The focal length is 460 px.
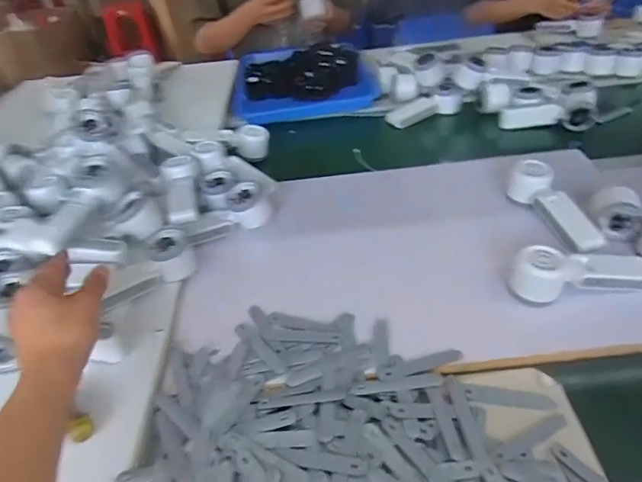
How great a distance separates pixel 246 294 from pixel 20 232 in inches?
12.68

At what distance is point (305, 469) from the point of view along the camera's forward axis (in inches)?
16.54

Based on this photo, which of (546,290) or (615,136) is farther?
(615,136)

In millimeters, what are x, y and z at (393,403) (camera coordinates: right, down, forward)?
(73, 164, 468)

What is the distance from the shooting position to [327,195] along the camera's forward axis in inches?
30.85

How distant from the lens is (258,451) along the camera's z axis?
1.432ft

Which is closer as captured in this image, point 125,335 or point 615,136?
point 125,335

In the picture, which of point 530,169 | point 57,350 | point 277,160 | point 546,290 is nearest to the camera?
point 57,350

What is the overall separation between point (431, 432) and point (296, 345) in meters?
0.170

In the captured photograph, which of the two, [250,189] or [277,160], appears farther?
[277,160]

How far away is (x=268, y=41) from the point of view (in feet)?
4.061

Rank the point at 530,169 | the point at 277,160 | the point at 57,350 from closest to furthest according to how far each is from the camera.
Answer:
the point at 57,350 → the point at 530,169 → the point at 277,160

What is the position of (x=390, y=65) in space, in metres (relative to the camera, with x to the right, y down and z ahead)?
(0.162, -0.409, 1.082)

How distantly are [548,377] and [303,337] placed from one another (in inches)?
10.47

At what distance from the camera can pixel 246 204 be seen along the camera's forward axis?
67.4cm

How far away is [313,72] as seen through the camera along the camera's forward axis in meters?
1.146

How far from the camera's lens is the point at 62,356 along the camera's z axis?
0.379 metres

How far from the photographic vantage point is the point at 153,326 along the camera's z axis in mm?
561

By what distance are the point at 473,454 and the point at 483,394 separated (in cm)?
7.0

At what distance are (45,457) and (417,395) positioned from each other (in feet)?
1.076

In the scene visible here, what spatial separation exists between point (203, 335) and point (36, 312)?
13.29 inches

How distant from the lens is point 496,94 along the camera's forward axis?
3.017 ft

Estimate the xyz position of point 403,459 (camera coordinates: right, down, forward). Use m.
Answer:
(0.076, 0.201, 0.428)
